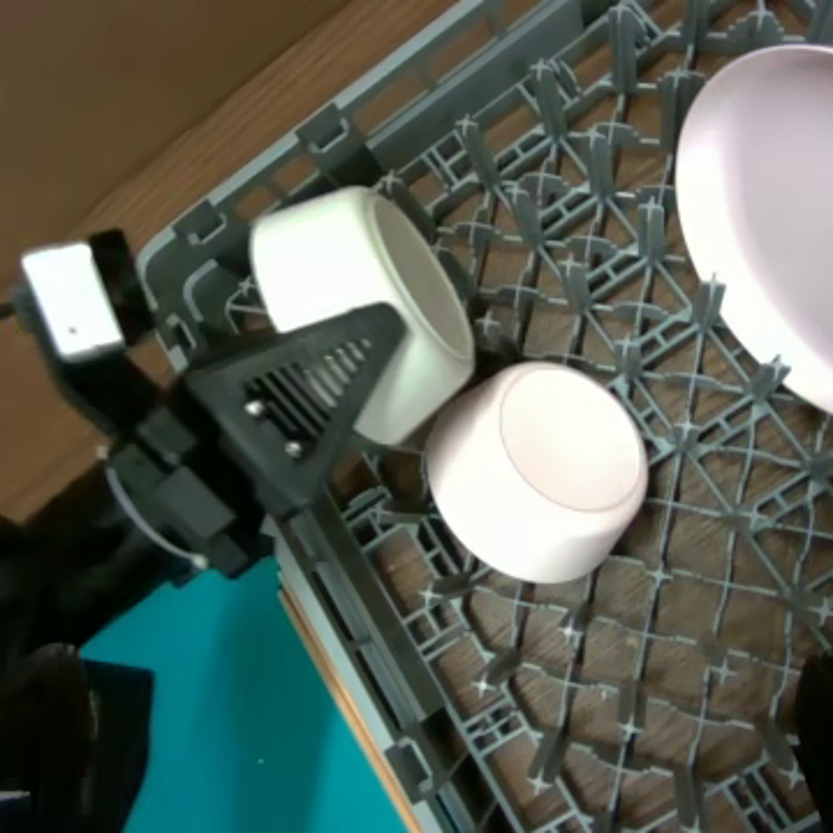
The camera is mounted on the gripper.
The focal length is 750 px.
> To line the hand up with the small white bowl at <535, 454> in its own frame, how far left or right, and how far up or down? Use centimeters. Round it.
4 right; 10 down
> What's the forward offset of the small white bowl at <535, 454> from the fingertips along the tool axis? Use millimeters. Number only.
257
